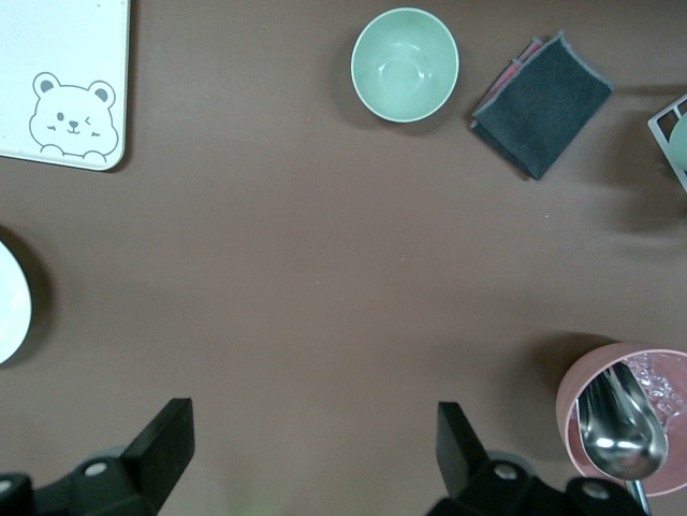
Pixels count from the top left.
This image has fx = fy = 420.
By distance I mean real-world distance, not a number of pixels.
Prompt: I want to know how far the spot at (366, 292) is from the spot at (415, 479).
Response: 11.8 inches.

Prompt: Straight-line distance, the spot at (208, 128) to the spot at (54, 238)?
Response: 10.4 inches.

Prompt: Checking: how far is the spot at (415, 479) from my camera right now?
Response: 24.4 inches.

Prompt: How far is the spot at (238, 54) to the spot at (479, 233)?
Response: 15.0 inches.

